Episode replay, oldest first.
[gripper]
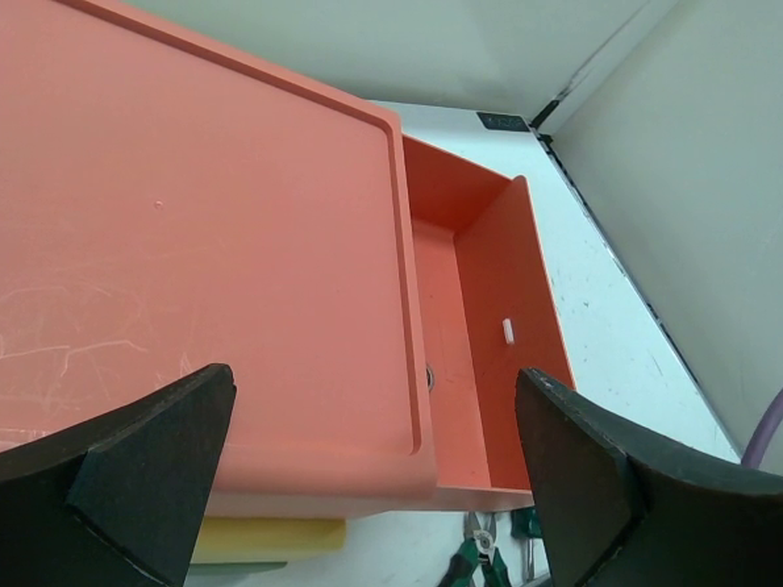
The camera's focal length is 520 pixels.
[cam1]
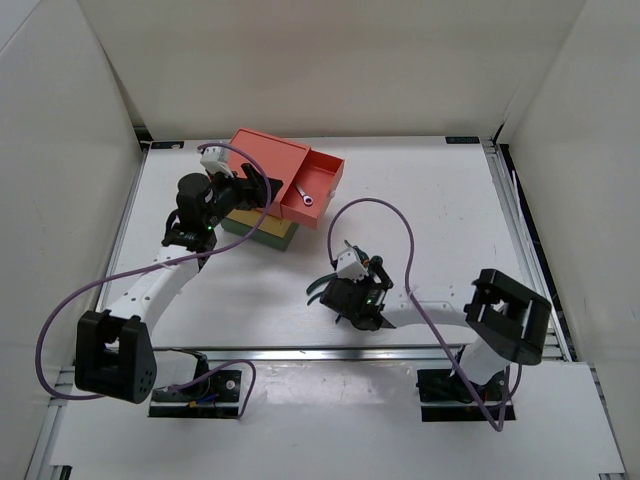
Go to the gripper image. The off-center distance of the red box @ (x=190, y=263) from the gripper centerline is 6.0 cm to the left.
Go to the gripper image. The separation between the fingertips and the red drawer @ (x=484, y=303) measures 17.5 cm.
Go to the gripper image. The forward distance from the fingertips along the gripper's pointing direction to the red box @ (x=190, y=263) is 4.0 cm.
